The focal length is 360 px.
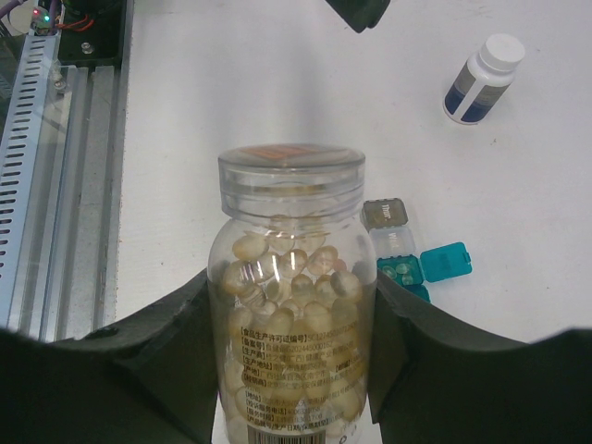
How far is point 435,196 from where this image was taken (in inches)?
14.78

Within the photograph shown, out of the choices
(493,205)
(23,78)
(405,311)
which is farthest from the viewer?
(23,78)

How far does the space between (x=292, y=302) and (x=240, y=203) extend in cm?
2.6

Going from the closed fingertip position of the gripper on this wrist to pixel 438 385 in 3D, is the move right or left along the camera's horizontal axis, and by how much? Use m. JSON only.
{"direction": "right", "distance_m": 0.026}

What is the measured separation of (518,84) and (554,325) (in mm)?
295

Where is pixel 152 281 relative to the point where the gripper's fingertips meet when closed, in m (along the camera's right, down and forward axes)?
(-0.129, 0.034, 0.174)

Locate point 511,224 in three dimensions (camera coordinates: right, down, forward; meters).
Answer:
(0.221, 0.000, 0.368)

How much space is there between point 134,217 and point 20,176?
130 mm

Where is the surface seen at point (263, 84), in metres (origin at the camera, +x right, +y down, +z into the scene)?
(-0.040, -0.164, 0.420)

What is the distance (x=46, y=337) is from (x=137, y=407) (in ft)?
1.01

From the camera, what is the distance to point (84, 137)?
38.2 cm

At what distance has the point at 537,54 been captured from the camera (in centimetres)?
47.0

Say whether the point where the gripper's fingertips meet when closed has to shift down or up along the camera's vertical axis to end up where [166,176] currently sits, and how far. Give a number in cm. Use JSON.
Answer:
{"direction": "up", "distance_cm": 6.7}

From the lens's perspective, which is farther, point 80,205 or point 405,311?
point 80,205

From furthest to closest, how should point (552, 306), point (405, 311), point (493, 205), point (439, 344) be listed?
point (493, 205) → point (552, 306) → point (405, 311) → point (439, 344)

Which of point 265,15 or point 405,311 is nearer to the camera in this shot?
point 405,311

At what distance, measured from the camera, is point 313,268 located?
0.283 feet

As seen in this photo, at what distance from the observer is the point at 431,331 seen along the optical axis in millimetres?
76

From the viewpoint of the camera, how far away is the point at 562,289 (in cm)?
34.3

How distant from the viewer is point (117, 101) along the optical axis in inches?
15.87

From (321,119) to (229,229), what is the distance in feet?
1.11

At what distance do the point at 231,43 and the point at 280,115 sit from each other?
125mm

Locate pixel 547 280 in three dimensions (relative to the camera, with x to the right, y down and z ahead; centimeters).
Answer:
(24.2, 5.4, 34.6)

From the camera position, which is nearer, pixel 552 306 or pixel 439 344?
pixel 439 344

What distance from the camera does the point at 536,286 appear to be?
13.48 inches

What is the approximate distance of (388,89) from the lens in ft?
1.41

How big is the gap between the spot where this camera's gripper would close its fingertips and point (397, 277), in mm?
191
